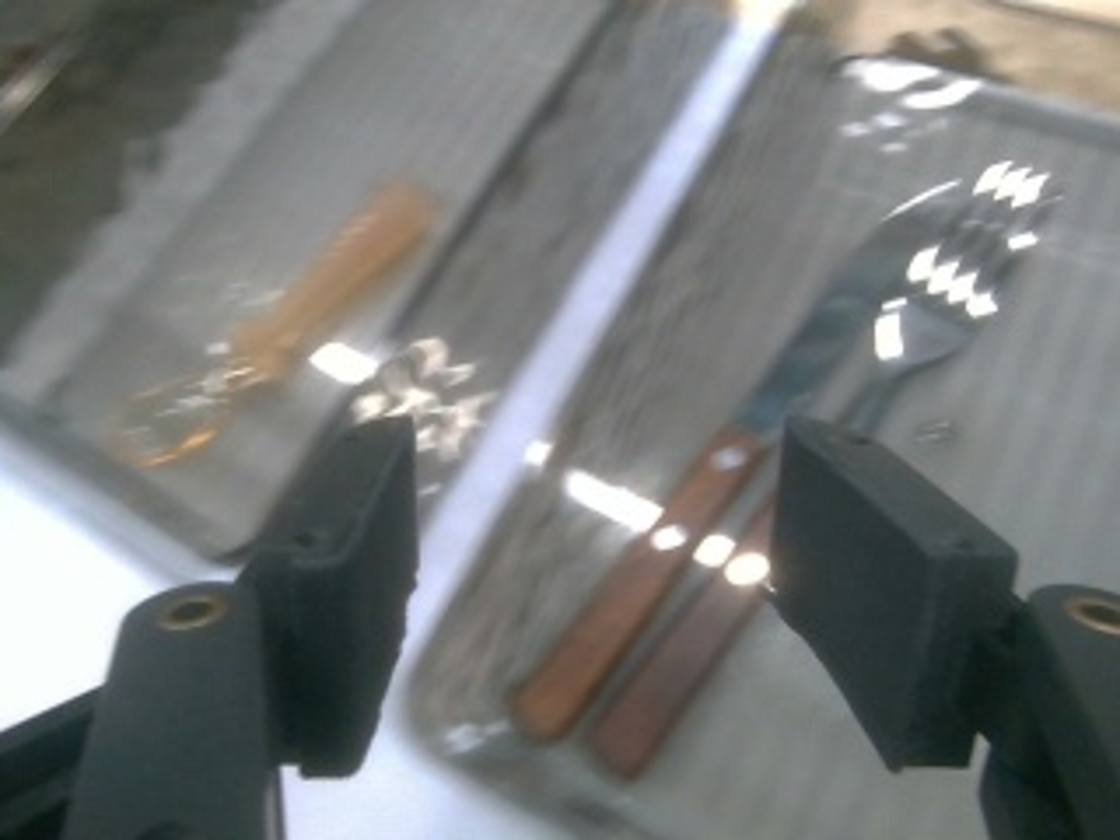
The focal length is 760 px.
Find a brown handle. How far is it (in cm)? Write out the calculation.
Pixel: (551, 698)
Edge pixels: (525, 732), (756, 437)
Size in pixels = sqrt((756 - 525)**2 + (732 - 437)**2) = 375 px
Actual size ~ 10.5 cm
Depth = focal length * actual size / size in pixels = 760 * 10.5 / 375 = 21.3 cm
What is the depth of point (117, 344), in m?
0.273
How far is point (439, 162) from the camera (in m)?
0.280
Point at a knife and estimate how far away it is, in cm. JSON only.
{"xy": [722, 495], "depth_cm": 21.7}
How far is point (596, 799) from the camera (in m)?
0.195
